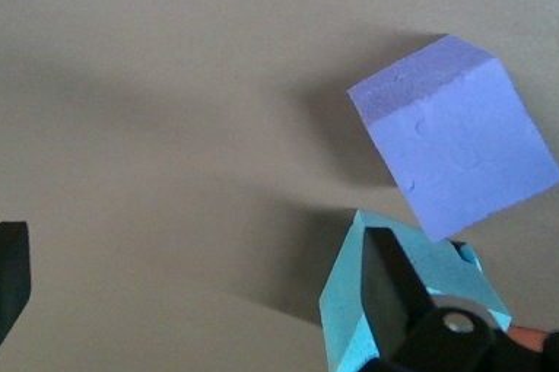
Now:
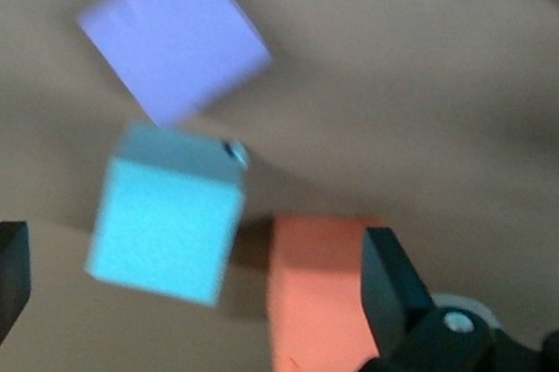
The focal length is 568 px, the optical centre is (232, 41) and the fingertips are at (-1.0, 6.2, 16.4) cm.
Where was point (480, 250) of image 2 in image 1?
out of view
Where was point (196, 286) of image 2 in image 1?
out of view
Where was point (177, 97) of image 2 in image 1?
[458, 212]
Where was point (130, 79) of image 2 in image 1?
[408, 186]
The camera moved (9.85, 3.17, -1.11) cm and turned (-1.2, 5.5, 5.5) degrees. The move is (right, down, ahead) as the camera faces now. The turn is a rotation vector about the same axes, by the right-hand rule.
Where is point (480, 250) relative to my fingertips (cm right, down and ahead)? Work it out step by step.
Match in image 1: out of view, so can't triangulate
Depth ≈ 32.7 cm
Right of the camera ≈ 14.5 cm
Down from the camera ≈ 12.2 cm
From the fingertips = (right, down, depth) - fingertips = (14.5, 12.2, 32.7) - (-1.0, 6.2, 16.4) = (15.5, 6.0, 16.3) cm
Between the fingers? no
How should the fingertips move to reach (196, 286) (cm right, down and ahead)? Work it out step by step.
Match in image 1: out of view, so can't triangulate
Depth ≈ 26.1 cm
Right of the camera = (x - centre x) * depth / focal length = (196 - 232) * 26.1 / 568 = -1.7 cm
Down from the camera = (y - centre y) * depth / focal length = (286 - 41) * 26.1 / 568 = 11.3 cm
From the fingertips = (right, down, depth) - fingertips = (-1.7, 11.3, 26.1) - (-1.0, 6.2, 16.4) = (-0.7, 5.1, 9.7) cm
Between the fingers? no
